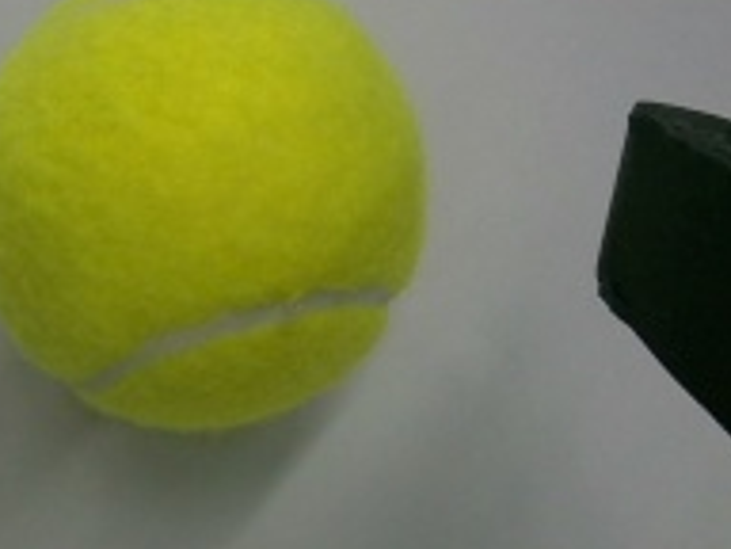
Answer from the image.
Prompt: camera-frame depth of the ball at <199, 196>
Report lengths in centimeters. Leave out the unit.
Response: 8.8

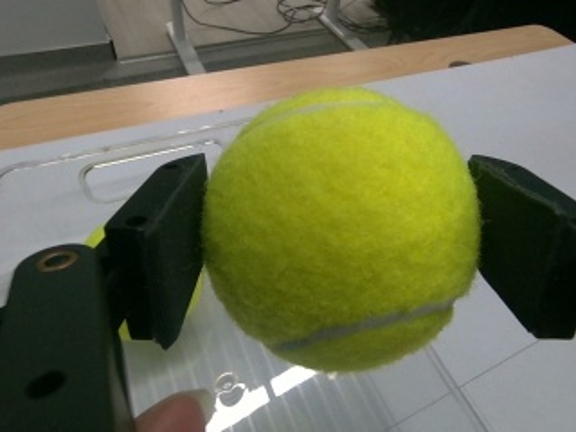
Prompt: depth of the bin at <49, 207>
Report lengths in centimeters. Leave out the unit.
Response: 28.9

